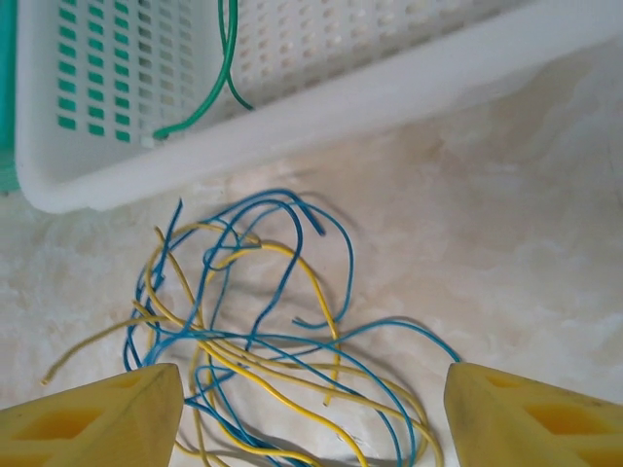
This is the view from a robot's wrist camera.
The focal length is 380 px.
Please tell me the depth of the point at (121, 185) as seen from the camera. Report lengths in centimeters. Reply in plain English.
14.2cm.
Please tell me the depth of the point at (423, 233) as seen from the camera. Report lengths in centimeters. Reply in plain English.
18.9cm.
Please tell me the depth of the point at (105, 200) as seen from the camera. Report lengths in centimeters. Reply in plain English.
14.8cm.
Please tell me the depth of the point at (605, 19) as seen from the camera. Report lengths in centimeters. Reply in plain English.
7.2cm.
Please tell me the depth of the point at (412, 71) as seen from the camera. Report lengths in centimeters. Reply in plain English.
9.0cm.
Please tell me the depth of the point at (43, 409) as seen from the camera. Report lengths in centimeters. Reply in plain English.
6.9cm.
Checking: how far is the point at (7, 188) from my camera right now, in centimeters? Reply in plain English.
Depth: 38.0cm.
